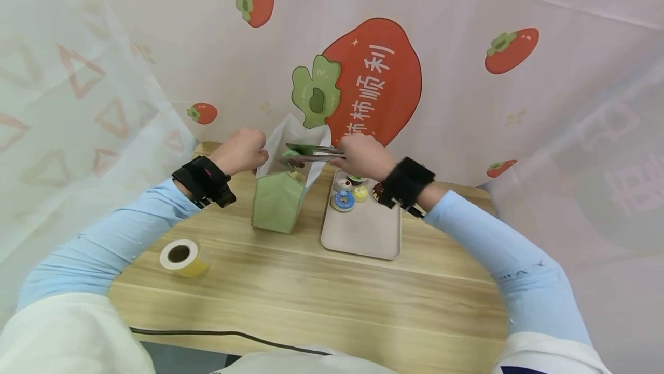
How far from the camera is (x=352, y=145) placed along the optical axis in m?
0.38

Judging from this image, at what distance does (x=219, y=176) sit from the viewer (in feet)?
1.16

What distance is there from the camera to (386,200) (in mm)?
381

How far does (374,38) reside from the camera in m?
0.48

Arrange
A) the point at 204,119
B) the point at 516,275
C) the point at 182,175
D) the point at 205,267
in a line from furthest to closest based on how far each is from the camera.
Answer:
the point at 204,119, the point at 205,267, the point at 182,175, the point at 516,275

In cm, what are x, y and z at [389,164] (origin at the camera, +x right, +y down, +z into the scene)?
(7.5, -3.6, 35.6)

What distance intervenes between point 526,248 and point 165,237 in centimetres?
71.4

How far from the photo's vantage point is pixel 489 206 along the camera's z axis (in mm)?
825

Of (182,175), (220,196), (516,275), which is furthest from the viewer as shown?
(220,196)

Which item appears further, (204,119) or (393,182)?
(204,119)

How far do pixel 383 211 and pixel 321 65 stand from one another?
449 mm

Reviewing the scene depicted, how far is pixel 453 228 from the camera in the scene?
1.042 feet

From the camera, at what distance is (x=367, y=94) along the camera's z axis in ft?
1.97

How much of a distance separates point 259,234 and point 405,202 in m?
0.44

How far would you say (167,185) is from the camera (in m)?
0.33

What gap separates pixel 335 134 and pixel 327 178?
0.559 ft

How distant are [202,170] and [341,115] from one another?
414 mm

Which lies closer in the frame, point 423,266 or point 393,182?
point 393,182

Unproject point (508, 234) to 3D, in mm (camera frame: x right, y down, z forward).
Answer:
(208, 65, 299)

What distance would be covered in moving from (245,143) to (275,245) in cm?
35.3

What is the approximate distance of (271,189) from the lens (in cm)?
51.6

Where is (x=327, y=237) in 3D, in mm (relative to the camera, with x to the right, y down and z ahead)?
(-28, 153, 664)

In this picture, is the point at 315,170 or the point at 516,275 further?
the point at 315,170
